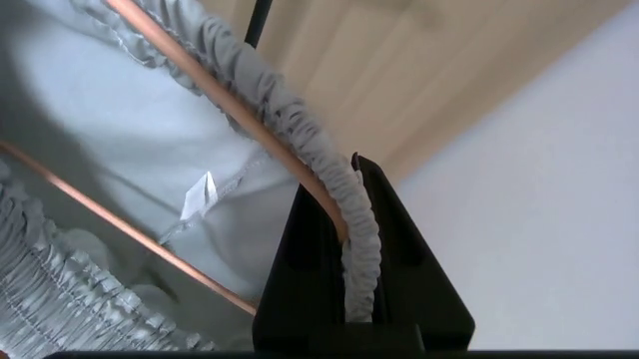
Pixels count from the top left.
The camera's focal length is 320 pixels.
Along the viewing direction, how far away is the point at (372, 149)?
46.3 in
